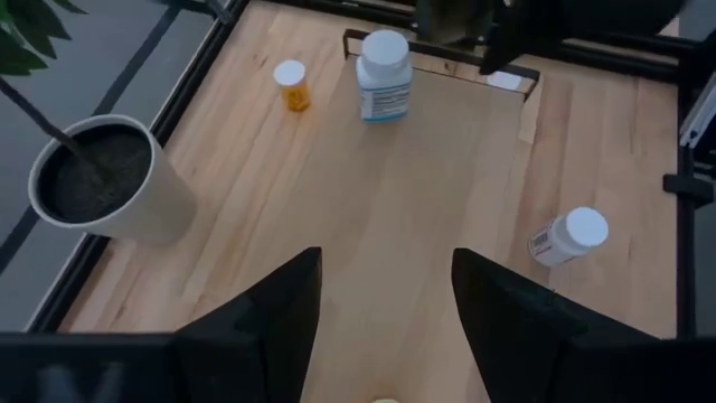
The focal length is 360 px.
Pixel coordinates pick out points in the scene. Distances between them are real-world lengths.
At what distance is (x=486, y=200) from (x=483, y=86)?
0.132m

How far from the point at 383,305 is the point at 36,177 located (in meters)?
0.383

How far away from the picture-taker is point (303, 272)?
0.280ft

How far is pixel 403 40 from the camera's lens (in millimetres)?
309

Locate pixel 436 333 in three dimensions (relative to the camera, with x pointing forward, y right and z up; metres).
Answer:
(0.296, 0.063, -0.105)

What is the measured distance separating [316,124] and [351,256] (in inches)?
11.43

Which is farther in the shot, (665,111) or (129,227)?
(665,111)

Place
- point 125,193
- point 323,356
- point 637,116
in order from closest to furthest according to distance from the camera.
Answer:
1. point 323,356
2. point 125,193
3. point 637,116

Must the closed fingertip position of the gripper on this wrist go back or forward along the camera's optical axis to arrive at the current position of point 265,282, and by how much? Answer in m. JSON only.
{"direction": "back", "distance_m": 0.028}

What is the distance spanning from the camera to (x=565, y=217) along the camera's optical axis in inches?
15.54

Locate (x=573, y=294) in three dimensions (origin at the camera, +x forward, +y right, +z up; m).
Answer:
(0.447, 0.265, -0.112)

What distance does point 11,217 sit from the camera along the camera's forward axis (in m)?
1.501

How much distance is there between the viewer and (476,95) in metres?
0.381

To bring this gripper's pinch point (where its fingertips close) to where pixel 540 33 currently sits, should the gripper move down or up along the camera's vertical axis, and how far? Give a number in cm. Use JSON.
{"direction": "up", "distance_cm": 12.3}

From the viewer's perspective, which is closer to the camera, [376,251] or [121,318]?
[376,251]

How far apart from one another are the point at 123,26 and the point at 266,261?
2116mm

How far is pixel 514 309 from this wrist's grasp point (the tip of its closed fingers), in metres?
0.042

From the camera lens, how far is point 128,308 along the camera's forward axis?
1.499 feet

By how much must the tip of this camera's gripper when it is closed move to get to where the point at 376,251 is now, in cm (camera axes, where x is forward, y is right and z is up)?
(21.3, 0.4, -2.2)

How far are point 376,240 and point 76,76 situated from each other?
207.4cm

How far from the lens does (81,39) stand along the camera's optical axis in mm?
1785

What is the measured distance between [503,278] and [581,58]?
24.74 inches

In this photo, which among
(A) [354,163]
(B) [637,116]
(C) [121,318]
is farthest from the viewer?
(B) [637,116]

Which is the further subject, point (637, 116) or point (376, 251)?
point (637, 116)

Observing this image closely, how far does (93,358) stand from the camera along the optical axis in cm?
3.4

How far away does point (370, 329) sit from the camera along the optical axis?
0.977 feet

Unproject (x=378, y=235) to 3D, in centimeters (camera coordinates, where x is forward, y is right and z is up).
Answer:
(32.7, 1.6, -2.8)
